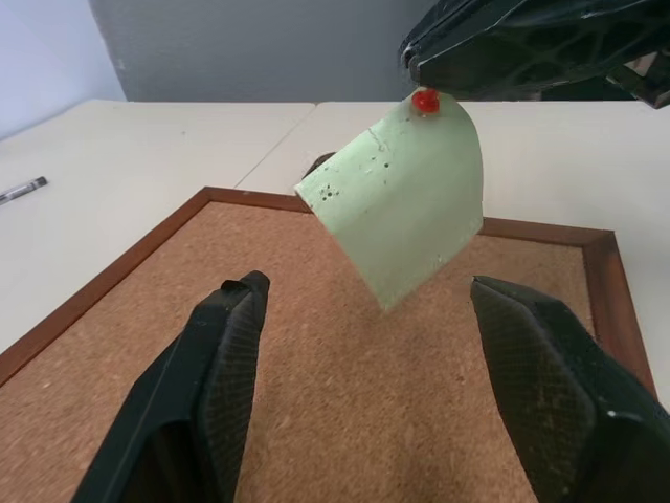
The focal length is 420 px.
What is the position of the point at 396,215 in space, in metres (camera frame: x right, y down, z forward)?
(0.018, -0.012, 0.121)

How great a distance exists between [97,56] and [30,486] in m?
0.694

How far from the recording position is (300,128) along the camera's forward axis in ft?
1.503

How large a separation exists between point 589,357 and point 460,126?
7.8cm

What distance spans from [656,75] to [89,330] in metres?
0.263

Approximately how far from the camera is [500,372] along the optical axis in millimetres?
87

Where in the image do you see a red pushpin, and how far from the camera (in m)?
(424, 102), 0.114 m

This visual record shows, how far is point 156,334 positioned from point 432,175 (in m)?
0.164

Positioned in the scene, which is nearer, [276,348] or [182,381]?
[182,381]

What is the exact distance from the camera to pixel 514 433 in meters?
0.080

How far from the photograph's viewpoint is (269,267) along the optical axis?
24.8cm

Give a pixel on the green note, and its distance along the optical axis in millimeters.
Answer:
(403, 204), 120 millimeters

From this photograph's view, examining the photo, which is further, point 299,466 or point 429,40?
point 299,466

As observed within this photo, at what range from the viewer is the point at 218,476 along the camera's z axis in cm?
6.3

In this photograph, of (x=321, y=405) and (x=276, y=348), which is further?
(x=276, y=348)

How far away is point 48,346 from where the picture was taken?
0.695ft

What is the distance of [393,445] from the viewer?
15.3 cm

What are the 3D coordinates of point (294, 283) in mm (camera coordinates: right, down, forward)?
(-22, 16, 234)

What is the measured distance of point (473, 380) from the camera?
0.564ft
